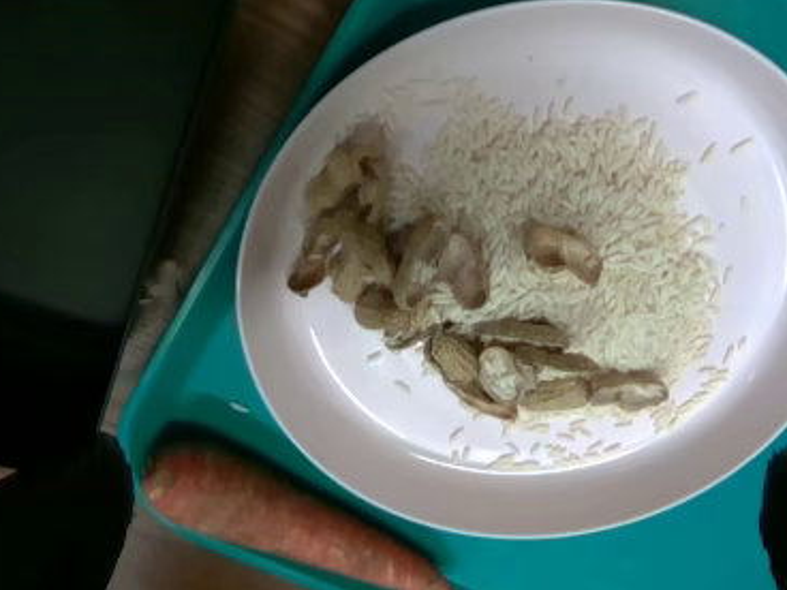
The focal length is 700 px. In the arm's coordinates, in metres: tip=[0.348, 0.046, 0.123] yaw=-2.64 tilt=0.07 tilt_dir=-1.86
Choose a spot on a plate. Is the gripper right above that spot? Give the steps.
Plate: at (768, 161)
Where the gripper would land: (428, 184)
Offset right in the image: about 0.101 m
Offset up in the image: about 0.006 m
Image right, in the arm's axes = (cos(yaw), sin(yaw)) = (cos(-2.64), sin(-2.64)) = (-0.877, -0.481)
Image up, in the arm's axes = (-sin(yaw), cos(yaw)) = (0.481, -0.877)
Move = offset right * image right + offset up * image up = 0.101 * (-0.877, -0.481) + 0.006 * (0.481, -0.877) = (-0.086, -0.054) m
Goal = tip + move = (0.348, 0.046) + (-0.086, -0.054) = (0.262, -0.008) m
Length of the move = sqrt((-0.086)^2 + (-0.054)^2) = 0.102 m
Lined up (within 0.02 m)? 0.102 >= 0.02, so no
